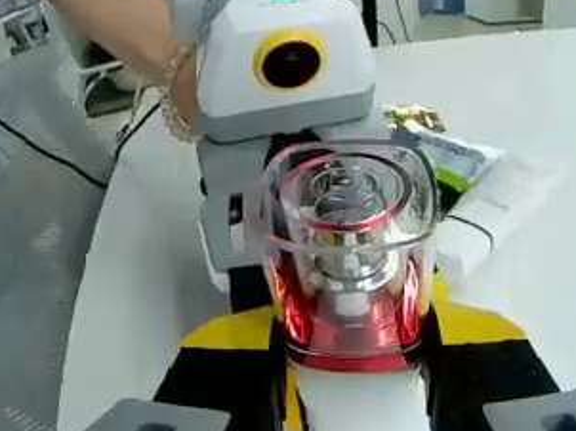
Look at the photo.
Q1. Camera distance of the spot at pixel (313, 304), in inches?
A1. 3.6 inches

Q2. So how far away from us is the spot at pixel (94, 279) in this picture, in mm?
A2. 311 millimeters

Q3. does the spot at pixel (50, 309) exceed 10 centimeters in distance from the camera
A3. yes

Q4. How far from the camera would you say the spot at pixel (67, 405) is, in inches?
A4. 8.6 inches

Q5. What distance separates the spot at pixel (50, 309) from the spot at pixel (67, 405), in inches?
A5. 4.1 inches

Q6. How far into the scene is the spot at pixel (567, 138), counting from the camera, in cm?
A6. 36.7 centimeters

